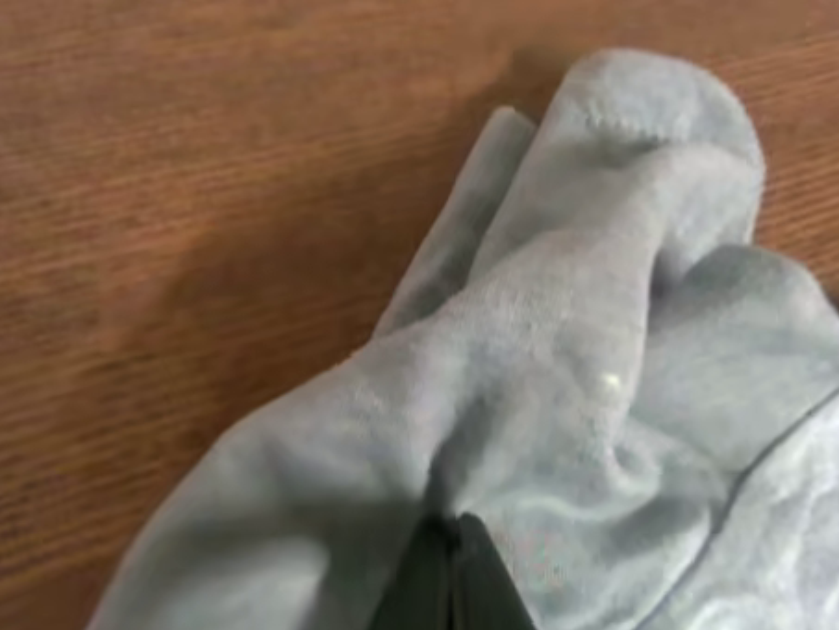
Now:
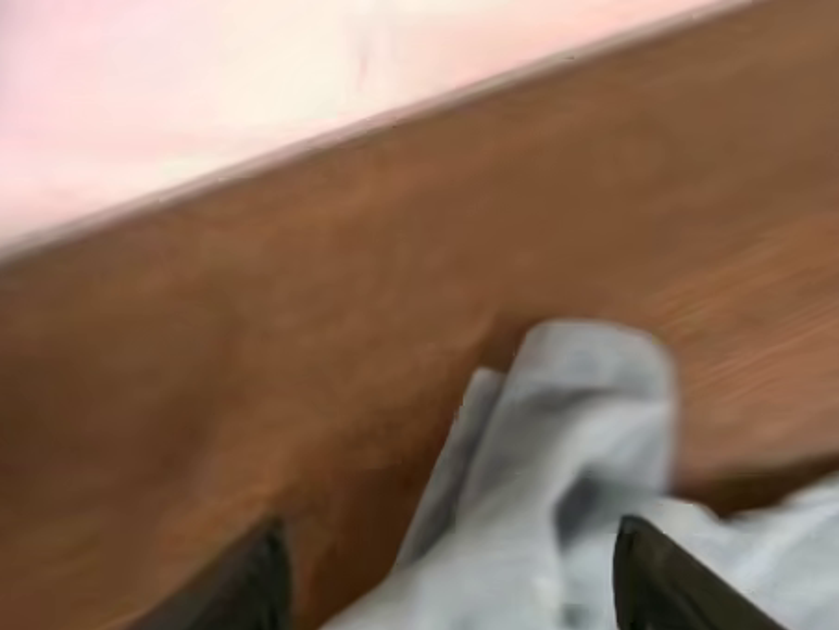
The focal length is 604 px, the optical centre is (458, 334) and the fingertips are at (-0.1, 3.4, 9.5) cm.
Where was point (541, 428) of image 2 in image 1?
[595, 184]
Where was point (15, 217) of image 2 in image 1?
out of view
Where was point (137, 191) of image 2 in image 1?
out of view
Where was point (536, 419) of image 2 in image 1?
[585, 174]
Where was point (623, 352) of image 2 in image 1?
[704, 98]
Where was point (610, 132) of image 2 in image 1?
out of view
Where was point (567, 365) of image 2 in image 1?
[632, 106]
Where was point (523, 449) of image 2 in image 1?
[567, 207]
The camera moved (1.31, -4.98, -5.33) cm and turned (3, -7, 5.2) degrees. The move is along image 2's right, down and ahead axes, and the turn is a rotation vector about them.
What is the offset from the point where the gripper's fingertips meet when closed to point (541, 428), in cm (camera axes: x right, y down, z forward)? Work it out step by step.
In image 1: (595, 184)
Lens distortion: small
Corrected for the turn = (595, 184) rotated by (-3, 7, -5.2) degrees = (660, 197)
Disparity in y = 197 - 428 = -231 px
Pixels from centre = 197 - 334 = -137 px
Depth = (focal length · move down - pixels from centre · move ahead) / disparity = (604 · (-4.98) - (-137) · (-5.33)) / (-231) = (-3007.92 - 730.21) / (-231) = -3738.13 / (-231) = 16.2 cm
Right of the camera = (x - centre x) · depth / focal length = (541 - 458) · 16.2 / 604 = 2.2 cm
Down from the camera = (y - centre y) · depth / focal length = (428 - 334) · 16.2 / 604 = 2.5 cm
Offset = (right, down, depth) - fingertips = (2.2, 2.5, 16.2) - (-0.1, 3.4, 9.5) = (2.3, -0.9, 6.7) cm
Between the fingers? no
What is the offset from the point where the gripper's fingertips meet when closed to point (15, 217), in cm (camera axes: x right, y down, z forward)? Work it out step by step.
In image 1: out of view, so can't triangulate
Estimated depth ≈ 17.6 cm
Right of the camera ≈ -13.1 cm
Down from the camera ≈ -3.4 cm
Offset = (right, down, depth) - fingertips = (-13.1, -3.4, 17.6) - (-0.1, 3.4, 9.5) = (-13.0, -6.8, 8.1) cm
Between the fingers? no
